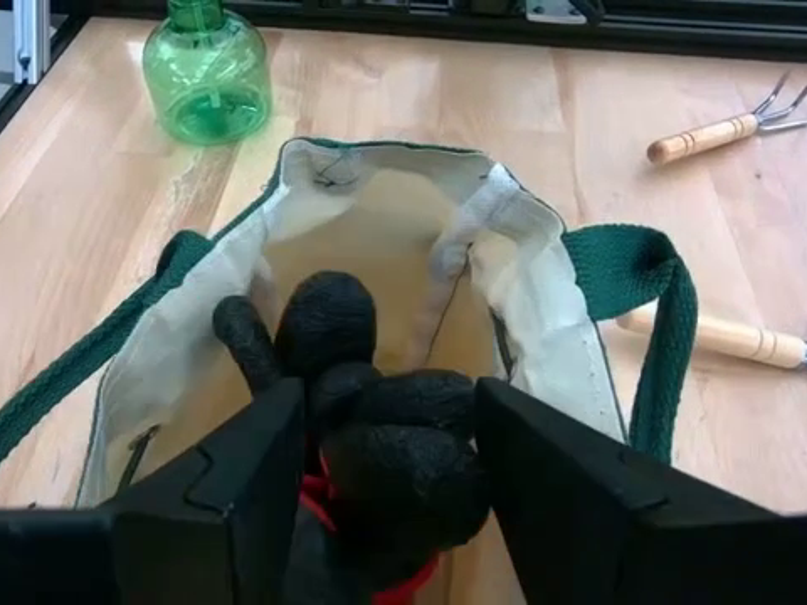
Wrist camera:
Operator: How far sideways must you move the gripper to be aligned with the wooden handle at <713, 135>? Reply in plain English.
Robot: Taken left-right from the claw, the wooden handle at <713, 135> is located 25.1 cm to the right.
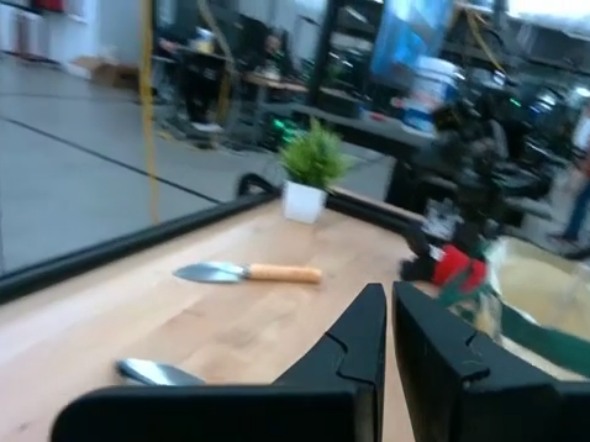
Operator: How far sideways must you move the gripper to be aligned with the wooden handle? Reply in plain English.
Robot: Taken left-right from the claw, the wooden handle is located 11.3 cm to the left.
